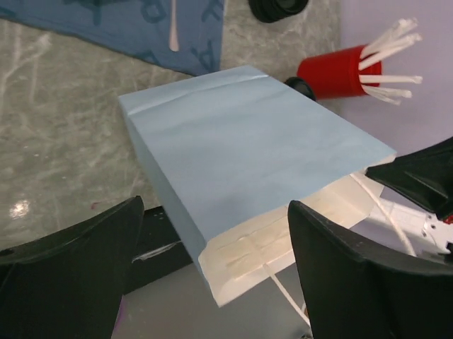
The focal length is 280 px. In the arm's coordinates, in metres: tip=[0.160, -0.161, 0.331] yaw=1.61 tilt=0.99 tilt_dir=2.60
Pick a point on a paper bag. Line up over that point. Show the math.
Paper bag: at (231, 145)
Spot straight below the gripper: (79, 164)
Offset right in the picture: about 0.092 m
Offset up in the picture: about 0.030 m
Picture right, in the arm's axes = (cos(yaw), sin(yaw)) = (cos(1.61), sin(1.61)) = (-0.039, 0.999)
Picture up, in the arm's axes = (-sin(yaw), cos(yaw)) = (-0.999, -0.039)
Move = offset right * picture right + offset up * picture up = 0.092 * (-0.039, 0.999) + 0.030 * (-0.999, -0.039) = (-0.034, 0.091) m
Goal = tip + move = (0.160, -0.161) + (-0.034, 0.091) = (0.126, -0.070) m
Distance to move = sqrt((-0.034)^2 + 0.091^2) = 0.097 m
Lined up before moving (within 0.02 m)? 0.097 >= 0.02, so no
